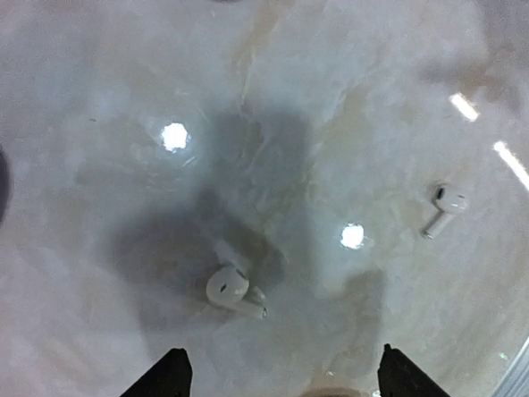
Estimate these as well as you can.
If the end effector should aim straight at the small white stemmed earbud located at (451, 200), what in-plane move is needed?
right: 8.8cm and up: 3.1cm
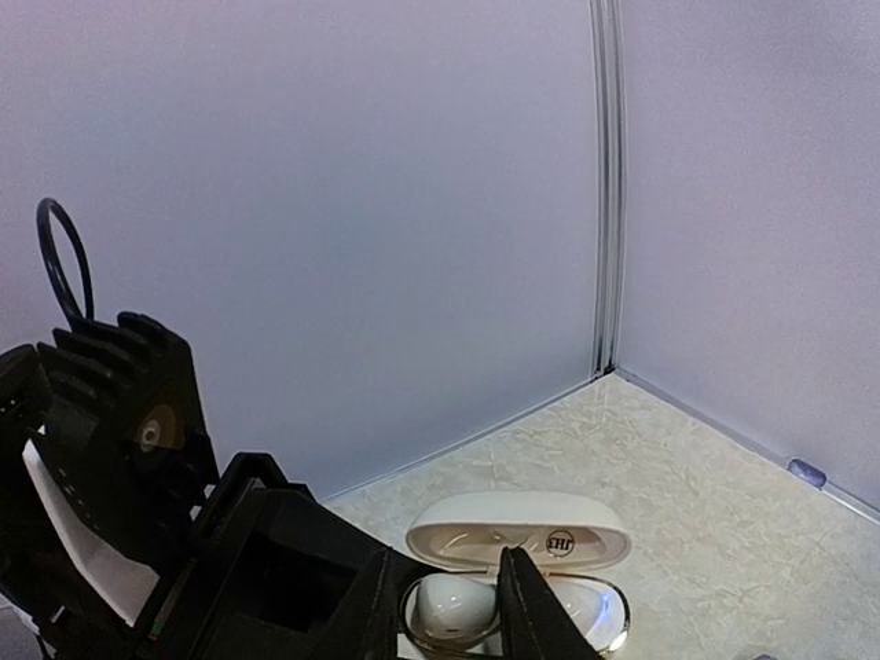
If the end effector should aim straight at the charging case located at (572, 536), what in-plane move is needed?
right: 2.8cm and up: 0.4cm
